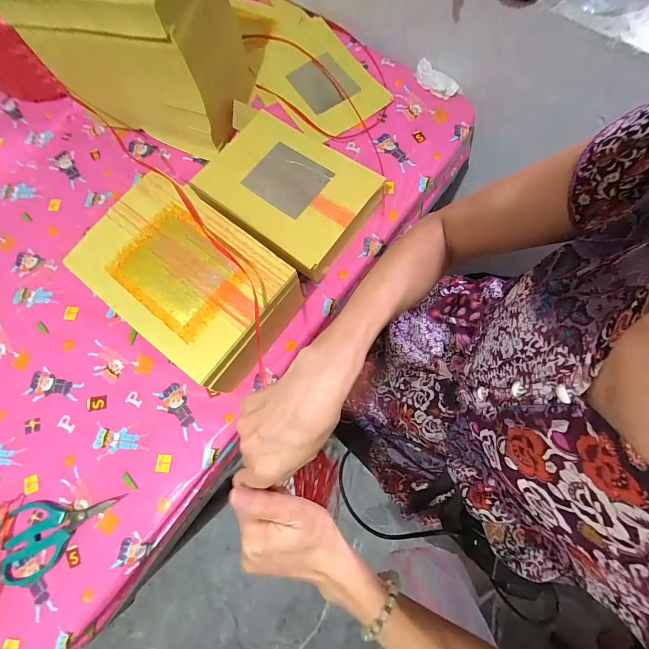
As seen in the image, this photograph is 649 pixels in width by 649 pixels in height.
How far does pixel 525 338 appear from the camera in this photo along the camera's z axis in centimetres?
26.8

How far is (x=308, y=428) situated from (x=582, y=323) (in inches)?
7.95

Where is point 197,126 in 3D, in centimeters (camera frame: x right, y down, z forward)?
(-19.5, -30.2, 50.9)

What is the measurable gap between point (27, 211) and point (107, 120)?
0.648ft

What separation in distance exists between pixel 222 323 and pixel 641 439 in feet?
1.114

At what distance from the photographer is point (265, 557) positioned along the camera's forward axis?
10.63 inches

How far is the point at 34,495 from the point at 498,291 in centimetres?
66.4

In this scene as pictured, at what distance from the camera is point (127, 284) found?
382 millimetres

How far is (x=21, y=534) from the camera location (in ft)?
1.319

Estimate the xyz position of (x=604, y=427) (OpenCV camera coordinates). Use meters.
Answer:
(0.160, 0.059, 0.190)

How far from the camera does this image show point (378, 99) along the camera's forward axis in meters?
0.557

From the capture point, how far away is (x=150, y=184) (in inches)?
16.28

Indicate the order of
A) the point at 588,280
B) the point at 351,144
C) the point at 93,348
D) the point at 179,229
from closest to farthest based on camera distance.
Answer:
the point at 588,280 < the point at 179,229 < the point at 93,348 < the point at 351,144

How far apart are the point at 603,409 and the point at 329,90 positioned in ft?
2.050

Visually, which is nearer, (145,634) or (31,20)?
(31,20)

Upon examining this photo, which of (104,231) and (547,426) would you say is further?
(104,231)

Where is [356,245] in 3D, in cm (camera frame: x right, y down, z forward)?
(4.7, -11.8, 49.4)

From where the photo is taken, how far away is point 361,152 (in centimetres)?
53.3

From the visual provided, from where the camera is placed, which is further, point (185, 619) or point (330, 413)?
point (185, 619)

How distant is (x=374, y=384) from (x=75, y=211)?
572 millimetres

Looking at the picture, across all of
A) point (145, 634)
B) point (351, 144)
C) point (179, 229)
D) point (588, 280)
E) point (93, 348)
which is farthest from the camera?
point (145, 634)

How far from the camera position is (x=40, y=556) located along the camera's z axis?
39.6cm

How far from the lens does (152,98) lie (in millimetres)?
470
